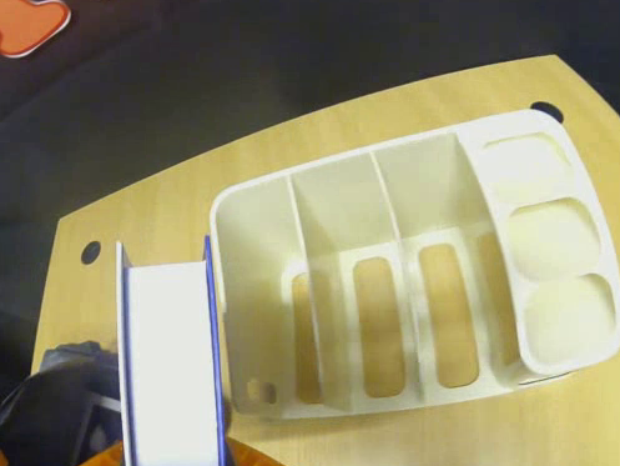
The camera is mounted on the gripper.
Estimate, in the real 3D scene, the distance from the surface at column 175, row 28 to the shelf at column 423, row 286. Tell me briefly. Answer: That's roughly 47.4 cm.
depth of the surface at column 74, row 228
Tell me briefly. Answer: Depth: 78.0 cm.
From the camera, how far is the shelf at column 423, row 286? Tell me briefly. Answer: Looks like 46.7 cm.
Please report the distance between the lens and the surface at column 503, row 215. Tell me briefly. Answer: Depth: 31.4 cm.
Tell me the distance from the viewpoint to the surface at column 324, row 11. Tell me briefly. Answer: It's about 47.3 cm away.
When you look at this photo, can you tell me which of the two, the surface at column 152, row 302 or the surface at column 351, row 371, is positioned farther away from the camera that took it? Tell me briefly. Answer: The surface at column 351, row 371 is more distant.
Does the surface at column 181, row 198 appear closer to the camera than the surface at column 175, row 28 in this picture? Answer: no
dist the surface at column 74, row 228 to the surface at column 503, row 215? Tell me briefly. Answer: Around 82.7 cm.
